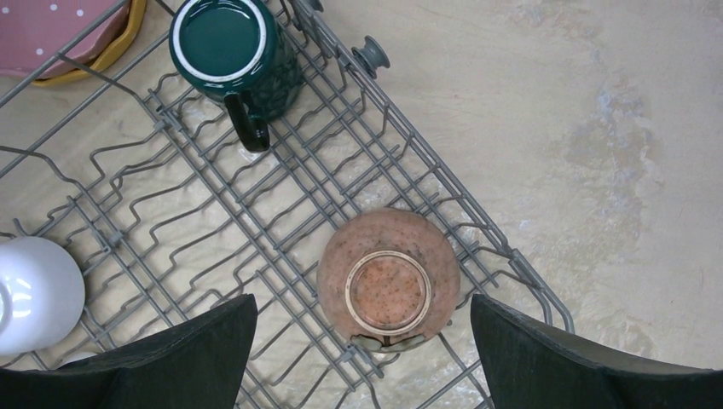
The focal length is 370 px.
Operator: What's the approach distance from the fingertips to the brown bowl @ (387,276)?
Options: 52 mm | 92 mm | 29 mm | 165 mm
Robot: 92 mm
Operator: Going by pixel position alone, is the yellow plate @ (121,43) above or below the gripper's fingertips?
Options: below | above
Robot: above
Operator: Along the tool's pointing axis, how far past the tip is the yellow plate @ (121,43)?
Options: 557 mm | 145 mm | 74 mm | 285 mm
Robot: 285 mm
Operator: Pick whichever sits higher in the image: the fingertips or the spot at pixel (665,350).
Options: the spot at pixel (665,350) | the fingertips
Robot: the fingertips
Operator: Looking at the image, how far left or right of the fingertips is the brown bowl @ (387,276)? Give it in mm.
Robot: 18 mm to the right
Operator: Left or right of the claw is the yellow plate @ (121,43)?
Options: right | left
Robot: left
